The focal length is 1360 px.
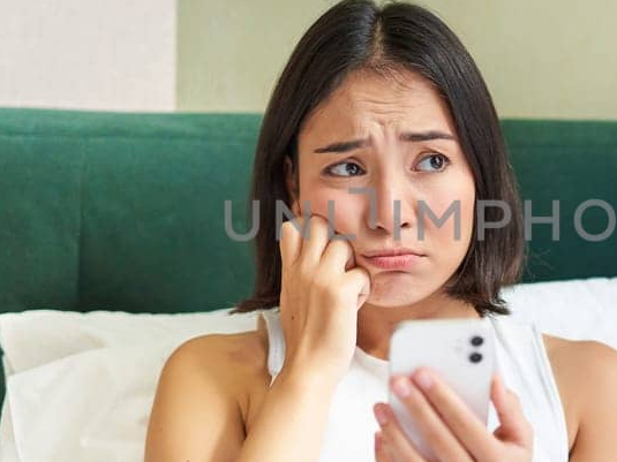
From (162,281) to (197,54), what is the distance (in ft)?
1.03

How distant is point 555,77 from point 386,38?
541 millimetres

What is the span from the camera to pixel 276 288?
1.44 m

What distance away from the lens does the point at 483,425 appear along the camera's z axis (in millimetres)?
1036

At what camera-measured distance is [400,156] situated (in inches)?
49.8

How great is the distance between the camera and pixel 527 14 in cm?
178

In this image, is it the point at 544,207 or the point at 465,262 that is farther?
the point at 544,207

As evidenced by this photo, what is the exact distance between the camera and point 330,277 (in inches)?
48.2

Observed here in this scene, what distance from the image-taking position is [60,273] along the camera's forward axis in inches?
64.9

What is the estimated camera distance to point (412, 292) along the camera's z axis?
128 cm

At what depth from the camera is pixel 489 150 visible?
4.31 ft

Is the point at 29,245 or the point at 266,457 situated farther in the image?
the point at 29,245

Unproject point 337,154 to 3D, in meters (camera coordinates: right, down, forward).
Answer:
(0.03, -0.07, 1.28)

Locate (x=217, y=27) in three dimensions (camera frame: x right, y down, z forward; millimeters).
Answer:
(-115, -263, 1772)

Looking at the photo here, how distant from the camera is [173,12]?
5.80 feet

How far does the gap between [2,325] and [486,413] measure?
27.2 inches

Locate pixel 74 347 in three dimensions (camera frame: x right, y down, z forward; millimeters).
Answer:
(-257, 129, 1558)

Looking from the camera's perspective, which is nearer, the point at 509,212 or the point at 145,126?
the point at 509,212

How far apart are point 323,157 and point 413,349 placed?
0.30 metres

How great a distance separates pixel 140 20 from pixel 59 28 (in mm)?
100

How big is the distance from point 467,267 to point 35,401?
0.48 meters
